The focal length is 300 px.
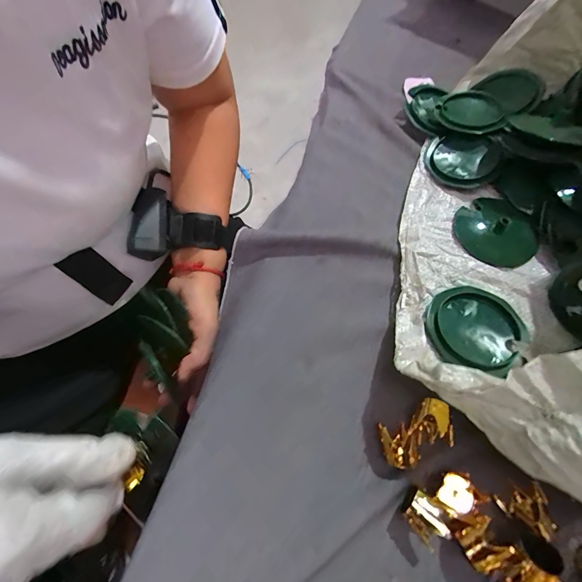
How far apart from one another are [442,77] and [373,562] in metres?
0.486

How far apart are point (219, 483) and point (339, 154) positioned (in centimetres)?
33.7

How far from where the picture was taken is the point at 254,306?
0.898ft

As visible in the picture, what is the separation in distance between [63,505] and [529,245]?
16.64 inches

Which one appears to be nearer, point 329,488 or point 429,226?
point 329,488

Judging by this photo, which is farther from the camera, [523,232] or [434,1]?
[434,1]

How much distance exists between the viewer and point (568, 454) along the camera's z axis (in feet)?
0.488

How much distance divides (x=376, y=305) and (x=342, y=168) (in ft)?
0.543

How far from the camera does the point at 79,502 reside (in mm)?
184

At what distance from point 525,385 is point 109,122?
0.306 m

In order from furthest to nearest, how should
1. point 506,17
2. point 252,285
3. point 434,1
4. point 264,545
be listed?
point 434,1
point 506,17
point 252,285
point 264,545

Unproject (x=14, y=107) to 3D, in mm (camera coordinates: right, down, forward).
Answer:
(-150, -99, 163)

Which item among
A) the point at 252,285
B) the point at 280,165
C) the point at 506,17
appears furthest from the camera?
the point at 280,165

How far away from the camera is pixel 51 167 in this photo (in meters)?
0.188

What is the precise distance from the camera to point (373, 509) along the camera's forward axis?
0.201 meters

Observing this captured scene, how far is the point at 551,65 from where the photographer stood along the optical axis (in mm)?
352

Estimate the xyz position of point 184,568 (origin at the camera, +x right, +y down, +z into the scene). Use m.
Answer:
(-0.067, 0.174, 0.188)

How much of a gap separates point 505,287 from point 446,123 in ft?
0.626

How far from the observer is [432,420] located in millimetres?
211

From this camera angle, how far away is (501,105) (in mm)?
326

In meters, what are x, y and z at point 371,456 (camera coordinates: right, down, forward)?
(0.059, 0.120, 0.218)

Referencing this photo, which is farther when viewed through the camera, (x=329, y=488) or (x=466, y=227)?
(x=466, y=227)

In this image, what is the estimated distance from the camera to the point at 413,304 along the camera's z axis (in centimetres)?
25.3
